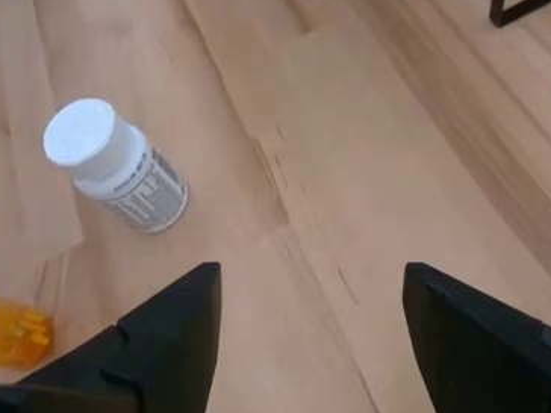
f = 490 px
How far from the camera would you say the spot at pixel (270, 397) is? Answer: 27.7 centimeters
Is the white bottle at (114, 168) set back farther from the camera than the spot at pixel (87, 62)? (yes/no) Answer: no
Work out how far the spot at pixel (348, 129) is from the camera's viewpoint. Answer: 33.3 centimeters
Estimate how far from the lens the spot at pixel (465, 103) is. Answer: 31.9 centimeters
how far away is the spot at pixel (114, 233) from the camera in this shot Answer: 34.7 centimeters
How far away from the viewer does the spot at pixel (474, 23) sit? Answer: 34.1 centimeters
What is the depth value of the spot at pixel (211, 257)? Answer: 32.1 centimeters
